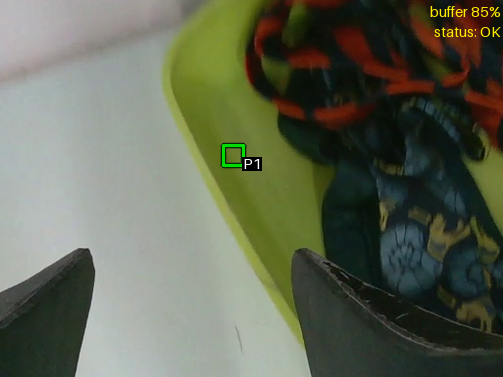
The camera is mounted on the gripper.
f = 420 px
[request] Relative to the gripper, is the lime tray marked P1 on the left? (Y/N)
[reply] N
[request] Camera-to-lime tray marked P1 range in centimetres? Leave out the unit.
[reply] 39.9
